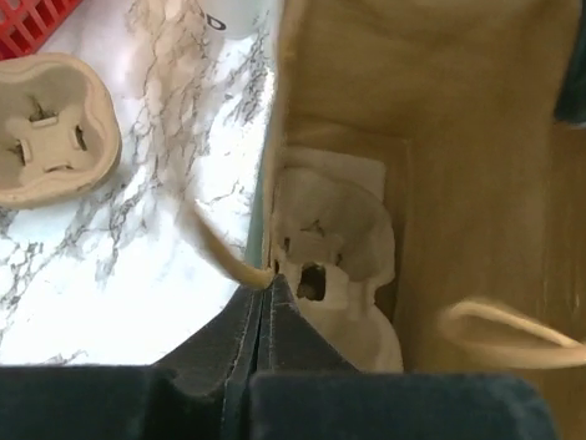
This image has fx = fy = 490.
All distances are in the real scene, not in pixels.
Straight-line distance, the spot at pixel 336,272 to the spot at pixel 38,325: 0.233 meters.
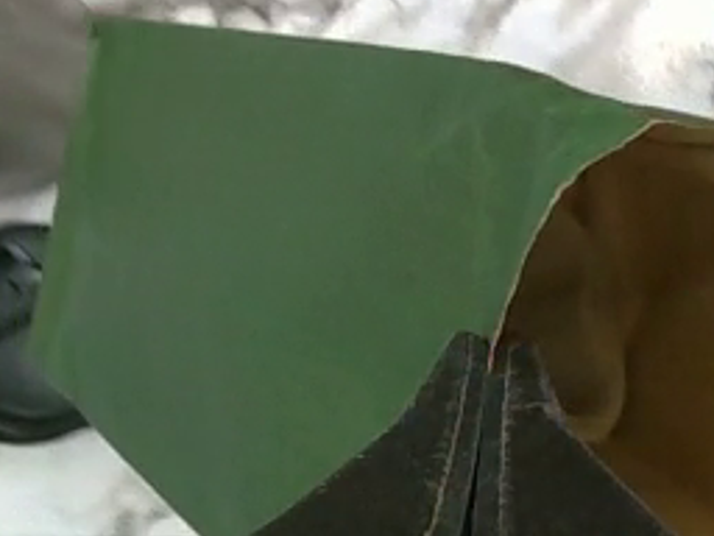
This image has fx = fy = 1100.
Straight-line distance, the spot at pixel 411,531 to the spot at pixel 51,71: 0.422 meters.
